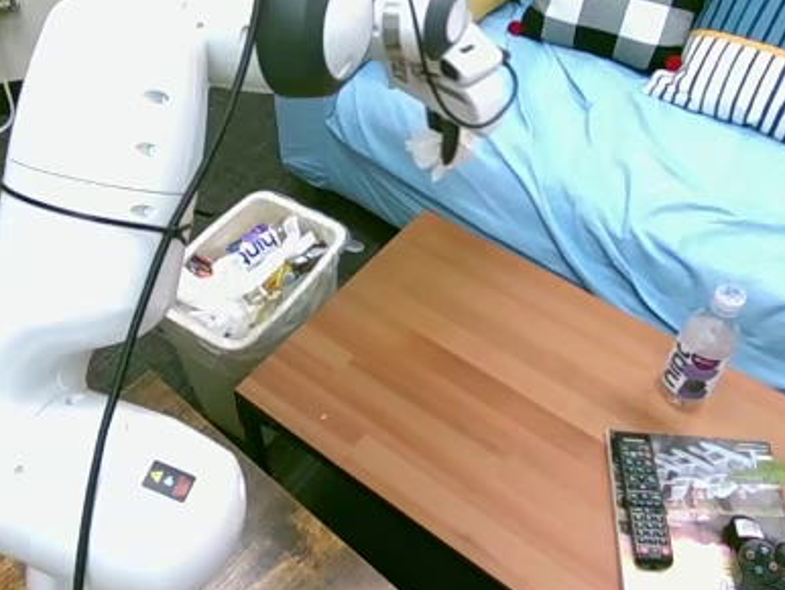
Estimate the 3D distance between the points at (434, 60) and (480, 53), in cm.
10.5
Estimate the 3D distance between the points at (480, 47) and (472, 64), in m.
0.031
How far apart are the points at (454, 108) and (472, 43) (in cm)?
9.0
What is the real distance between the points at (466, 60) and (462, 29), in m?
0.074
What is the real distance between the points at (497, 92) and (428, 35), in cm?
16.0
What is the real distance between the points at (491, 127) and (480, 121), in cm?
1.9
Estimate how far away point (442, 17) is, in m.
0.846
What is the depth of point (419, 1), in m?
0.846
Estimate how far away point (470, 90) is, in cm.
96.2
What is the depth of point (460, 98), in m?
1.005
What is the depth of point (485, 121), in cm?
98.4
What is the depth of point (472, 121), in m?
1.003
